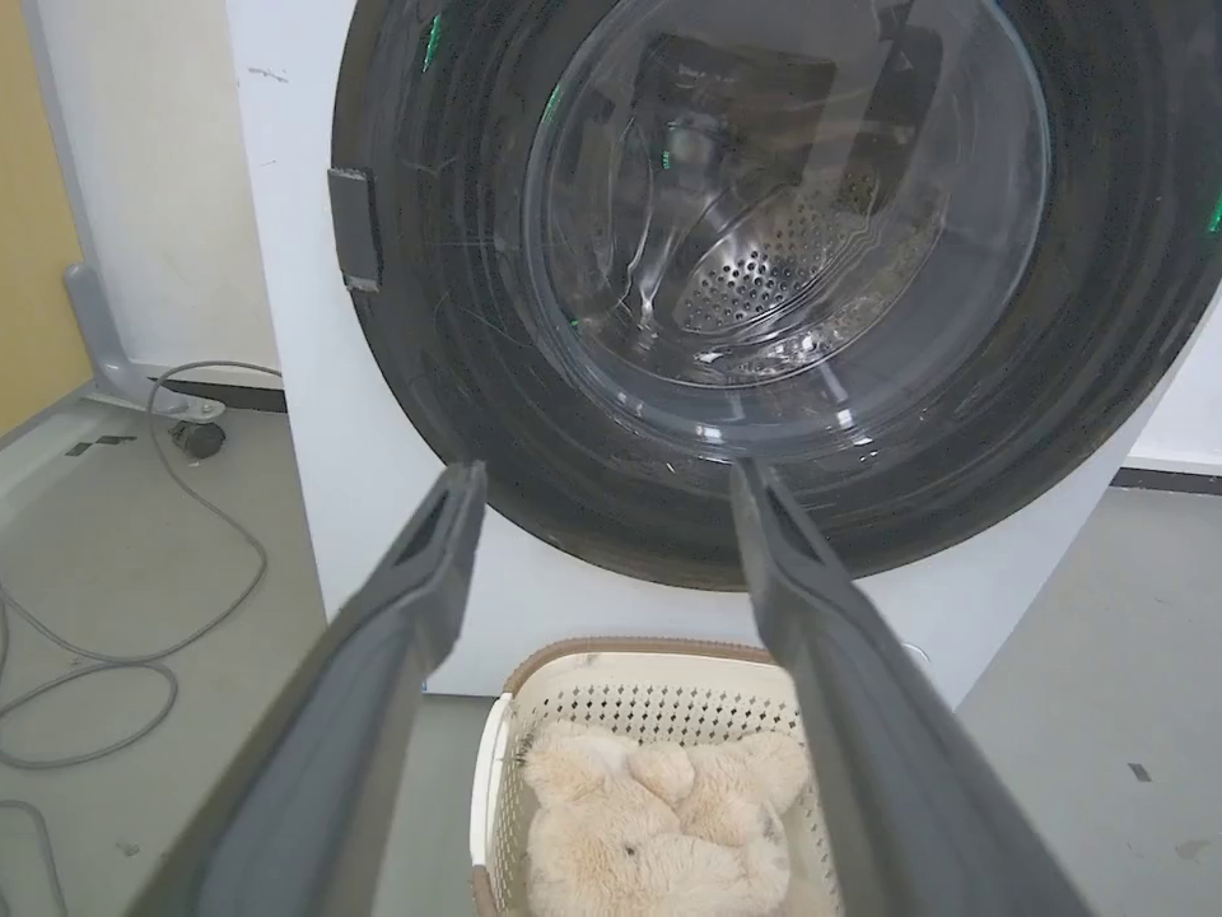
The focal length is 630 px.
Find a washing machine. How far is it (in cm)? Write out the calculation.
Position in the image: (815, 237)
Opposite edges: (280, 352), (1180, 352)
Apparent size = 1180 - 280 = 900 px
Actual size: about 55.7 cm
Distance = focal length * actual size / apparent size = 630 * 55.7 / 900 = 39.0 cm
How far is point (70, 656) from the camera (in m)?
0.619
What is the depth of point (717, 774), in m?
0.470
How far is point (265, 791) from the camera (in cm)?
5.7
